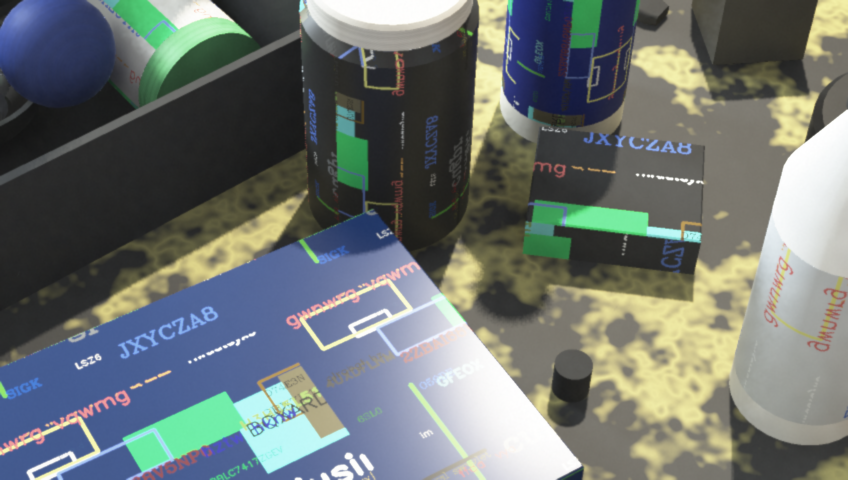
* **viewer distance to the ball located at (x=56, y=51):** 76 centimeters.
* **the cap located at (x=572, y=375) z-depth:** 71 centimeters.
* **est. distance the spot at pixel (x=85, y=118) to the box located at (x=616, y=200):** 28 centimeters.
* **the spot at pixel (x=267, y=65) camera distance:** 77 centimeters.
